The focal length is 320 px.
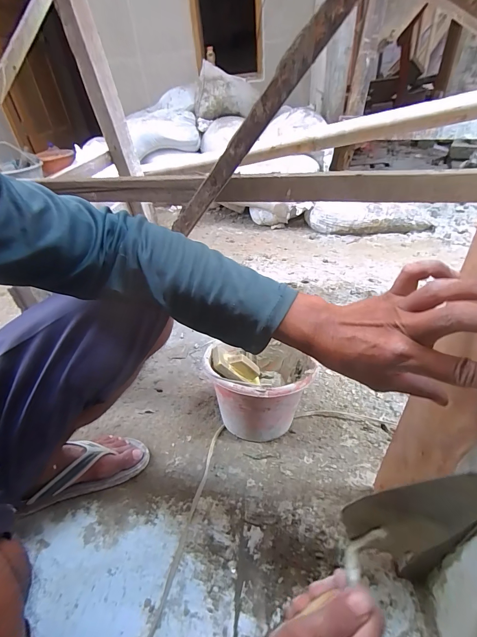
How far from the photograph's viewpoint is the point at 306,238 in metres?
1.461

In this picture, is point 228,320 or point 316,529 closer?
point 228,320

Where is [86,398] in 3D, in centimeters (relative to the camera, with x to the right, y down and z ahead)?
(-19.0, 9.8, 39.6)

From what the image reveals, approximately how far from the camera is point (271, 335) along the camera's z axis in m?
0.326

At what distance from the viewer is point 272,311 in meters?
0.314

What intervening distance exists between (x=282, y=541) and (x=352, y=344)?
15.79 inches

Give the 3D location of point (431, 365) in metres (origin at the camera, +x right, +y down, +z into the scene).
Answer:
(0.147, 0.035, 0.253)

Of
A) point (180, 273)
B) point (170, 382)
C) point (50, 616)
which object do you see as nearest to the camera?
point (180, 273)

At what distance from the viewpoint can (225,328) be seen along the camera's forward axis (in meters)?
0.351

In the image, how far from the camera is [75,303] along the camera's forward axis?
37.1 cm

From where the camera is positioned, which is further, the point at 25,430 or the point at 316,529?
the point at 316,529

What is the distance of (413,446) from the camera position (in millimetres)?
411

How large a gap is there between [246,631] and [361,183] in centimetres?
62.4

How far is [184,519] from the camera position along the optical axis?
549 millimetres

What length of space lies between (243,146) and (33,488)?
0.635 metres

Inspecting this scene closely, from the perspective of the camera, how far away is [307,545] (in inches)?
20.17

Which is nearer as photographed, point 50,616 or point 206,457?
point 50,616

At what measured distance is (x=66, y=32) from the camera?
2.394 feet

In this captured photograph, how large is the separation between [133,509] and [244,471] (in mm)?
206

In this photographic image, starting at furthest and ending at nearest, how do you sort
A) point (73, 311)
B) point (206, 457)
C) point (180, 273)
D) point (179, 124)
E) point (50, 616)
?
point (179, 124) → point (206, 457) → point (50, 616) → point (73, 311) → point (180, 273)

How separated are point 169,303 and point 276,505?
1.375 feet

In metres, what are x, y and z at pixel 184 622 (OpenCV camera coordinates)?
(-0.075, 0.412, 0.451)

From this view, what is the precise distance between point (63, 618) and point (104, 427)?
333 mm
